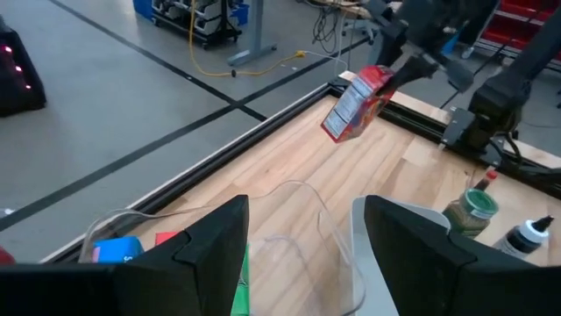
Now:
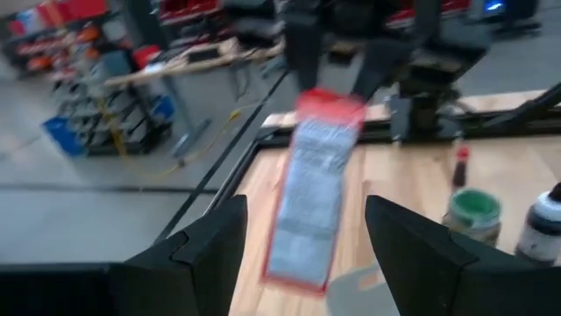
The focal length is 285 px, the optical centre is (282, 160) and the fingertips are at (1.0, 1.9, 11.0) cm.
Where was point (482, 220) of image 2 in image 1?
[480, 211]
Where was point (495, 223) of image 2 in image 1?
[487, 218]
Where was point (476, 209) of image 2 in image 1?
[481, 203]
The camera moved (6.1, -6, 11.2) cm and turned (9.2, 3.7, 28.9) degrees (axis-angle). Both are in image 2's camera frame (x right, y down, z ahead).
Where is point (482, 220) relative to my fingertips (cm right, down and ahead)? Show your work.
In image 1: (480, 211)
Lens distortion: small
With the camera's turn undone = (480, 211) rotated by (-9.2, -3.7, -28.9) degrees = (468, 158)
Disparity in y = 158 - 220 = -62 px
Pixels from centre = 158 - 160 = -2 px
Depth = (focal length × move down - pixels from centre × move ahead) / disparity = (285 × (-6) - (-2) × 11.2) / (-62) = (-1710 - (-22.4)) / (-62) = -1687.6 / (-62) = 27.2 cm
Right of the camera ≈ 19.3 cm
Down from the camera ≈ 5.8 cm
Offset = (right, down, depth) - fingertips = (19.3, 5.8, 27.2) - (1.0, 1.9, 11.0) = (18.3, 3.9, 16.2) cm
Between the fingers? no
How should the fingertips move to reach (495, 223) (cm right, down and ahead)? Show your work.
In image 1: (487, 218)
Lens distortion: small
With the camera's turn undone = (487, 218) rotated by (-9.2, -3.7, -28.9) degrees = (477, 161)
Disparity in y = 161 - 223 = -62 px
Pixels from centre = 161 - 160 = 1 px
Depth = (focal length × move down - pixels from centre × move ahead) / disparity = (285 × (-6) - 1 × 11.2) / (-62) = (-1710 - 11.2) / (-62) = -1721.2 / (-62) = 27.8 cm
Right of the camera ≈ 21.1 cm
Down from the camera ≈ 6.2 cm
Offset = (right, down, depth) - fingertips = (21.1, 6.2, 27.8) - (1.0, 1.9, 11.0) = (20.1, 4.3, 16.8) cm
Between the fingers? no
